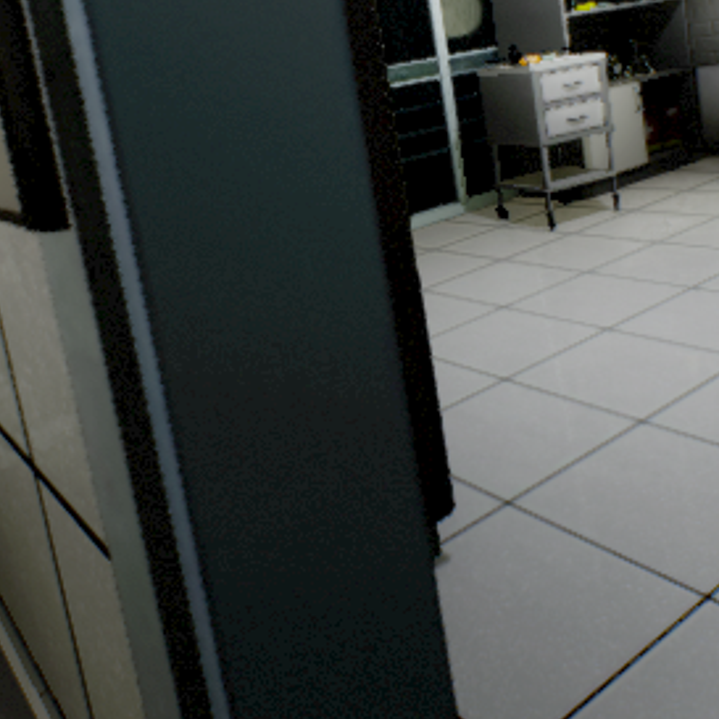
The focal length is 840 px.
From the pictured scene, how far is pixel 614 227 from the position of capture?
4199 millimetres

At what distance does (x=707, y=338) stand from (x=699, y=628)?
1363 millimetres

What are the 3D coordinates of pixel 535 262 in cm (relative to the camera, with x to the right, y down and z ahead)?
(81, -47, 385)

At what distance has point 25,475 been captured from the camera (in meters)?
1.22

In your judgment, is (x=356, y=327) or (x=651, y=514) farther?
(x=651, y=514)

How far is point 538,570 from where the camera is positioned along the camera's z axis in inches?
70.8

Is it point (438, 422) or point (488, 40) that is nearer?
point (438, 422)

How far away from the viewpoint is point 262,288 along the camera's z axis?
2.03 feet

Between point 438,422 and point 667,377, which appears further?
point 667,377

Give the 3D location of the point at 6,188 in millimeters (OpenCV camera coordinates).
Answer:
(-268, -132, 627)

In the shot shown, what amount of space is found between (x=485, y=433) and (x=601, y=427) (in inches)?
12.0

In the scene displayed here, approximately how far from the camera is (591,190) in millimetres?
4921

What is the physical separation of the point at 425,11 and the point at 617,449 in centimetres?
337

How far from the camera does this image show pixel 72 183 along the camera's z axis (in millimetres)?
561

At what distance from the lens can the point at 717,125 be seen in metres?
5.31

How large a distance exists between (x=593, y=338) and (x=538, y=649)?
1.48m

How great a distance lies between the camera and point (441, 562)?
6.16ft

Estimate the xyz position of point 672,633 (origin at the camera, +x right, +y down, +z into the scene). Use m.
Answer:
(0.54, 0.45, 1.58)

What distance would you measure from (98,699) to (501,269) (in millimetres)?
2930

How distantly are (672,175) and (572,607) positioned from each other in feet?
13.7

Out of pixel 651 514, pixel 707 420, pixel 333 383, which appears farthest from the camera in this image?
pixel 707 420

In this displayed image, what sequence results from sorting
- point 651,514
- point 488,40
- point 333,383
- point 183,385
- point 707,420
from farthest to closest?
point 488,40, point 707,420, point 651,514, point 333,383, point 183,385

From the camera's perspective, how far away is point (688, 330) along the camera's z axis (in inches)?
111
